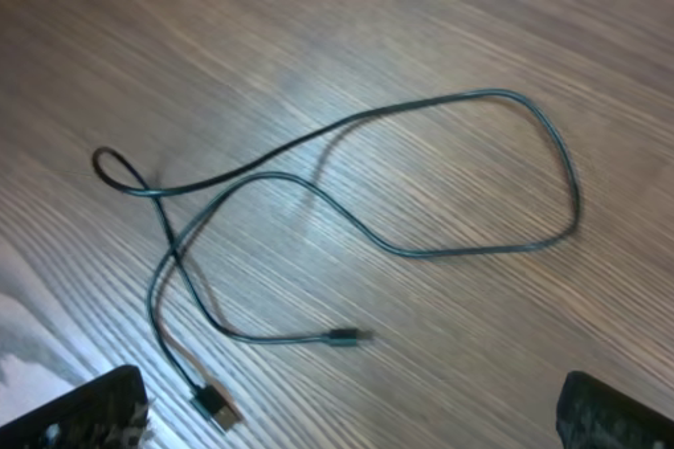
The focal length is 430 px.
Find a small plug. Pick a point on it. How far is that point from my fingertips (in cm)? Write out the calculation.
Where the fingertips would meet: at (352, 391), depth ≈ 9.5 cm
Small plug: at (211, 403), depth ≈ 25.2 cm
Forward = object depth - fingertip depth = 25.2 - 9.5 = 15.7 cm
Right of the fingertips ≈ -8.5 cm
Down from the fingertips ≈ 6.3 cm
Total distance = sqrt(forward^2 + right^2 + down^2) = sqrt(15.7^2 + (-8.5)^2 + 6.3^2) = 18.9 cm
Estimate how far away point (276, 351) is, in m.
0.254
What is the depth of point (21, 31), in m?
0.303
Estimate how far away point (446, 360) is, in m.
0.239
